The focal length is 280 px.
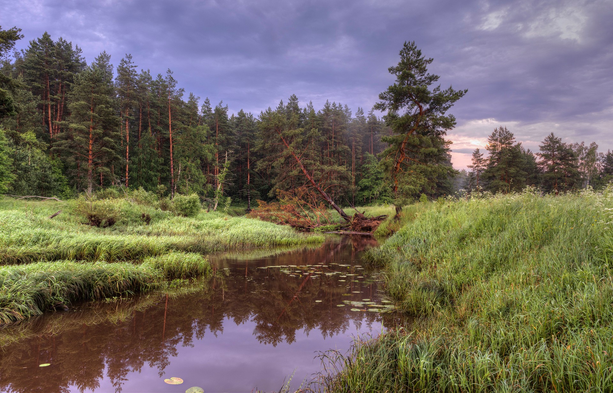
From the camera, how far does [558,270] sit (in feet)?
13.1

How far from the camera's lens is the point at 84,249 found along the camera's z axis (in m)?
7.88

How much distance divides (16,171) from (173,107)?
16867mm

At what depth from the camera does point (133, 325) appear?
15.5 feet

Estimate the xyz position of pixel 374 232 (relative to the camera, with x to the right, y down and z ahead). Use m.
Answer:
(4.43, 2.35, 18.22)

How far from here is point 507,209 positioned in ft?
24.4

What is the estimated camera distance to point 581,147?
50.9m

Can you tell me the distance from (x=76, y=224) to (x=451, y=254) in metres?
14.7

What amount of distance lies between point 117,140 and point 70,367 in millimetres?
34258

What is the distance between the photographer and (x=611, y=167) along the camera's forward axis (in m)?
48.6

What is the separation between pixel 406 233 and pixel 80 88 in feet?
112

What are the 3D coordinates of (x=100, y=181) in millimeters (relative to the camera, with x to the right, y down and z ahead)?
(-23397, -1649, 31672)

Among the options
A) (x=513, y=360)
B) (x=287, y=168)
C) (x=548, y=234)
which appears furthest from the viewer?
(x=287, y=168)

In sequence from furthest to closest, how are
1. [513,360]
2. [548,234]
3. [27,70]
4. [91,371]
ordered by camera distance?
1. [27,70]
2. [548,234]
3. [91,371]
4. [513,360]

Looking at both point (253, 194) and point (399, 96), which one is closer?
point (399, 96)

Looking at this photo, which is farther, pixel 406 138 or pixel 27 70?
pixel 27 70

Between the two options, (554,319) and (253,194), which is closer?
(554,319)

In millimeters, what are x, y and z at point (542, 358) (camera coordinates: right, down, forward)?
(2281, 1563, 2691)

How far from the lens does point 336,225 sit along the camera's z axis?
21.2 m

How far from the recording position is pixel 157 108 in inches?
1538

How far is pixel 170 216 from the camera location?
1773 cm

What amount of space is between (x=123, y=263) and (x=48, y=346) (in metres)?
3.70

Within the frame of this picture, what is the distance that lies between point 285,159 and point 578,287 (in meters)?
27.5
